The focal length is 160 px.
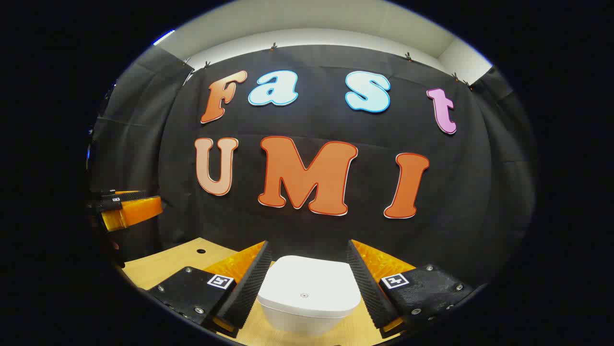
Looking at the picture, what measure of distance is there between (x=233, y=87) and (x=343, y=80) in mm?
457

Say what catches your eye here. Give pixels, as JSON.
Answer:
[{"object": "bin", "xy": [310, 298]}]

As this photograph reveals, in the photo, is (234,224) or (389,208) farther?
(234,224)

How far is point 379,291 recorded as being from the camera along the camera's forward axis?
6.2 centimetres

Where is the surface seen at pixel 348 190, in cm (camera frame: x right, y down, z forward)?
(14.3, 0.9, 49.7)

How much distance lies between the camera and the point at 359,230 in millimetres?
517

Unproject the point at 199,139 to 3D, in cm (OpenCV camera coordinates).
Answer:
(-49.1, -26.0, 59.1)

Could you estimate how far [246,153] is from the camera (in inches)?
21.38

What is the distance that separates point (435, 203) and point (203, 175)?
980 mm

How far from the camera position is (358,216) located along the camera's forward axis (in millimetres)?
508

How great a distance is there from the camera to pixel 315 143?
484mm

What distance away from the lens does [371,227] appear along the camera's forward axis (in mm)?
506

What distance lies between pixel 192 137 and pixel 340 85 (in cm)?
72.1

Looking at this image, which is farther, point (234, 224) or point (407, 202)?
point (234, 224)

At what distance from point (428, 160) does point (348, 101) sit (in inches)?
14.00

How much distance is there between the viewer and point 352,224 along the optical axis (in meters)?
0.52

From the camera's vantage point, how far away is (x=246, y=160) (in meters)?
0.55
